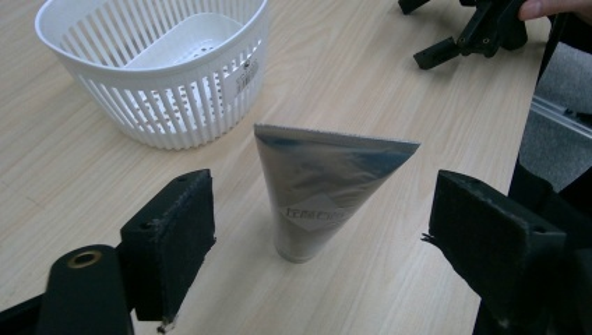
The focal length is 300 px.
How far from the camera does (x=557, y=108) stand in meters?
1.175

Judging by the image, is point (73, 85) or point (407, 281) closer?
point (407, 281)

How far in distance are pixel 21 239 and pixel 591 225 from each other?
1.832 ft

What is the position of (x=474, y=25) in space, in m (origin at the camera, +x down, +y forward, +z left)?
(-0.137, 0.292, -0.175)

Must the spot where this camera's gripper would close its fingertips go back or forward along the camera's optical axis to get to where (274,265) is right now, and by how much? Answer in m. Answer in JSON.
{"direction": "forward", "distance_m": 0.112}

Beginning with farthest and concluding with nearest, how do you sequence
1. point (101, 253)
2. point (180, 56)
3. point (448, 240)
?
1. point (180, 56)
2. point (448, 240)
3. point (101, 253)

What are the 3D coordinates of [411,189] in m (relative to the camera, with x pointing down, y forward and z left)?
(0.020, 0.266, -0.103)

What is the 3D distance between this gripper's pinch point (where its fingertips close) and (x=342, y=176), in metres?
0.015

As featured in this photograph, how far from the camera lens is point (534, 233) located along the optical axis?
64mm

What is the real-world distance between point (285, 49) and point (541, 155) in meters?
1.162

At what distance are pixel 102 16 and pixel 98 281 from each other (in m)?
0.236

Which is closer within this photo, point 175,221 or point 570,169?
point 175,221

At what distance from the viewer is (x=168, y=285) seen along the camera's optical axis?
69 millimetres

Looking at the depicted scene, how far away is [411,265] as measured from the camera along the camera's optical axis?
0.234 m

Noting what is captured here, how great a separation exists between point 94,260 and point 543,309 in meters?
0.100

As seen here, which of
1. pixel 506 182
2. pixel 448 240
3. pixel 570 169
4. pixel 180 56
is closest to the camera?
pixel 448 240

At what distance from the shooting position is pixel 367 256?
235mm

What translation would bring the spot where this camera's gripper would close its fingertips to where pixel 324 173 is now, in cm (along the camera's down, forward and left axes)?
(-0.4, 1.1, -0.2)

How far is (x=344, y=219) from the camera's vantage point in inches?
6.27

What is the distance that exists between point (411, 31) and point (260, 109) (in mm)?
221

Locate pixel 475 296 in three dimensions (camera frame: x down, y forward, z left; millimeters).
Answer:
(99, 228, -137)

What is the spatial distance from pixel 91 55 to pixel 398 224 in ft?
0.899

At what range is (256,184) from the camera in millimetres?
254

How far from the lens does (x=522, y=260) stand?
0.215 ft

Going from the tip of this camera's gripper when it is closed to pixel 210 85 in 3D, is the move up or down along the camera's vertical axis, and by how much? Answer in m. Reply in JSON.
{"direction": "up", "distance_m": 0.062}

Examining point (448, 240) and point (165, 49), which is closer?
point (448, 240)

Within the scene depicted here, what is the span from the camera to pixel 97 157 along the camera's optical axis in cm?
25.1
